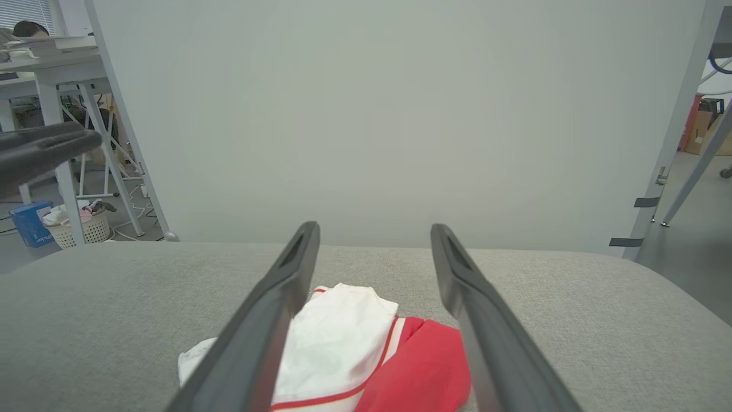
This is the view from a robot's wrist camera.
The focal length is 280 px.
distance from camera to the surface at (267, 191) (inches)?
about 27.1 in
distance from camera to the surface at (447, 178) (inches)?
about 23.1 in
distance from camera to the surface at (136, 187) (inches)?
about 81.0 in
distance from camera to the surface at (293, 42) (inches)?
about 21.2 in
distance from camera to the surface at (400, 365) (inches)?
about 7.9 in
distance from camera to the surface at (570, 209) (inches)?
about 22.2 in
